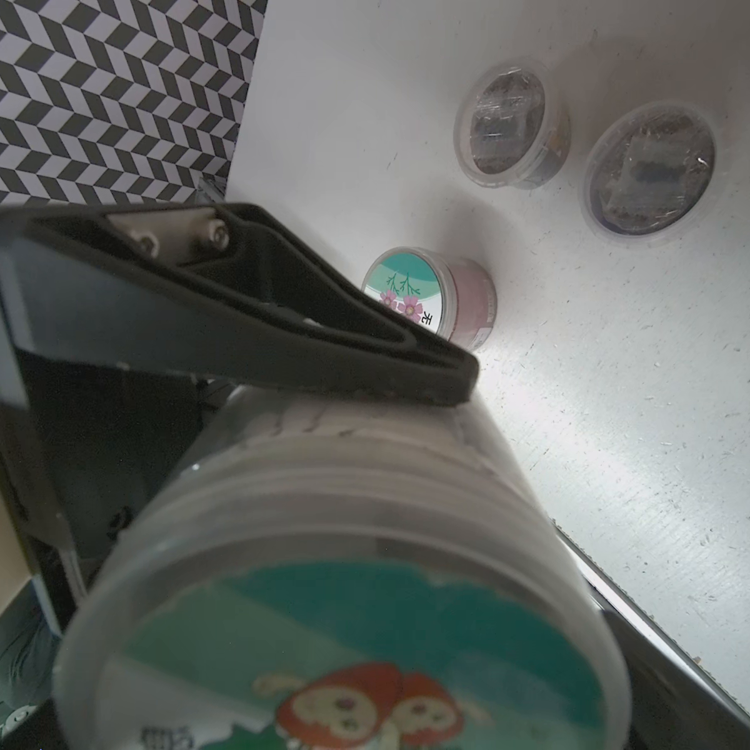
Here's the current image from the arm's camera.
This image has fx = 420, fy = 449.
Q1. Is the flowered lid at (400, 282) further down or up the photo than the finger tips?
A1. Up

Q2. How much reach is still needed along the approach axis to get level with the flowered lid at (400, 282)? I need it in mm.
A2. 244 millimeters

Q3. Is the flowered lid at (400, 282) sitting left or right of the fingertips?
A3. Right

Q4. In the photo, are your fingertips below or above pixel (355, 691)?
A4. Above

